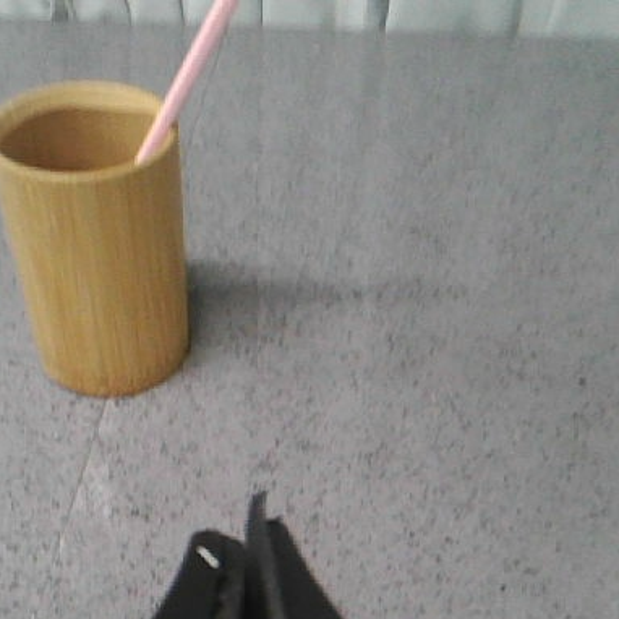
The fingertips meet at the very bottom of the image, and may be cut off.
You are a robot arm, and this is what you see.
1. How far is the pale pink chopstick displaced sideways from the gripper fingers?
left: 0.022 m
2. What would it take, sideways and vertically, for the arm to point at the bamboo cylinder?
left: 0.058 m, up: 0.016 m
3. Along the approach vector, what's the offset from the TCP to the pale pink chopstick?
approx. 0.239 m
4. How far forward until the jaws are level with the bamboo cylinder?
approx. 0.224 m
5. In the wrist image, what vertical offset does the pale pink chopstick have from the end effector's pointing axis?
up: 0.068 m
